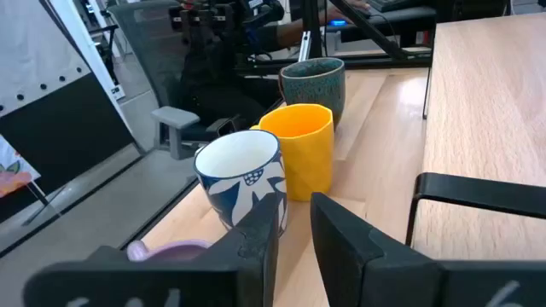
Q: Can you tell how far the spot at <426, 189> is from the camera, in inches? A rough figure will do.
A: 5 in.
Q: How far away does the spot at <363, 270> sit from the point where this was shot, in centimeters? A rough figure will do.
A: 6 cm.
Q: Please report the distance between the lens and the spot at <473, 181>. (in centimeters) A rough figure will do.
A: 13 cm.
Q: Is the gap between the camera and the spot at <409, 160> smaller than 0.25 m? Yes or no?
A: No.
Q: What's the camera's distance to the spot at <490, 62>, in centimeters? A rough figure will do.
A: 24 cm.
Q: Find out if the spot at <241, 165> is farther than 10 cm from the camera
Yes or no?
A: Yes.
